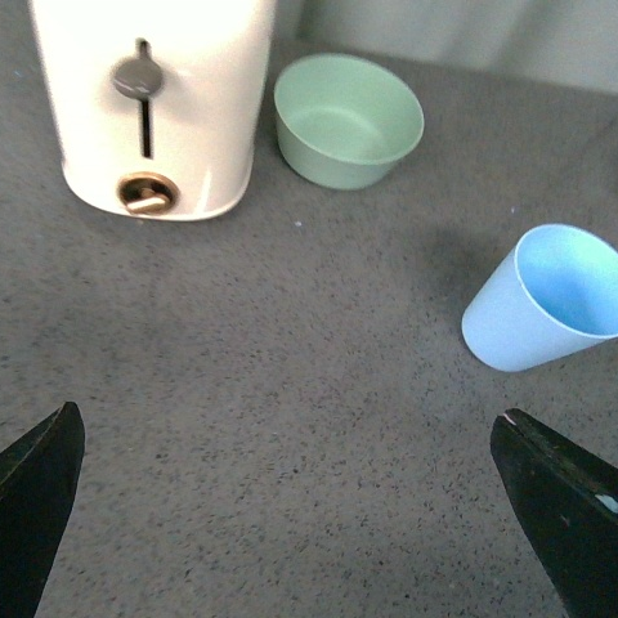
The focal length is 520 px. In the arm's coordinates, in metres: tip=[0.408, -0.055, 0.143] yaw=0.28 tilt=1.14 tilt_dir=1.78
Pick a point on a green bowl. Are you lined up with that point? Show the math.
Green bowl: at (348, 119)
Going straight down, the gripper lands at: (184, 579)
Error right in the image: about 0.116 m
Error up in the image: about 0.362 m
Image right, in the arm's axes = (cos(yaw), sin(yaw)) = (cos(0.28), sin(0.28)) = (0.961, 0.276)
Image up, in the arm's axes = (-sin(yaw), cos(yaw)) = (-0.276, 0.961)
Move = error right * image right + error up * image up = 0.116 * (0.961, 0.276) + 0.362 * (-0.276, 0.961) = (0.012, 0.380) m
Goal = tip + move = (0.408, -0.055) + (0.012, 0.380) = (0.420, 0.325) m
Distance to move = sqrt(0.012^2 + 0.380^2) = 0.380 m
Lined up (within 0.02 m)? 0.380 >= 0.02, so no
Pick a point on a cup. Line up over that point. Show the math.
Cup: at (563, 295)
Going straight down, the gripper lands at: (184, 579)
Error right in the image: about 0.235 m
Error up in the image: about 0.167 m
Image right, in the arm's axes = (cos(yaw), sin(yaw)) = (cos(0.28), sin(0.28)) = (0.961, 0.276)
Image up, in the arm's axes = (-sin(yaw), cos(yaw)) = (-0.276, 0.961)
Move = error right * image right + error up * image up = 0.235 * (0.961, 0.276) + 0.167 * (-0.276, 0.961) = (0.180, 0.225) m
Goal = tip + move = (0.408, -0.055) + (0.180, 0.225) = (0.588, 0.170) m
Distance to move = sqrt(0.180^2 + 0.225^2) = 0.288 m
Lined up already (within 0.02 m)? 0.288 >= 0.02, so no
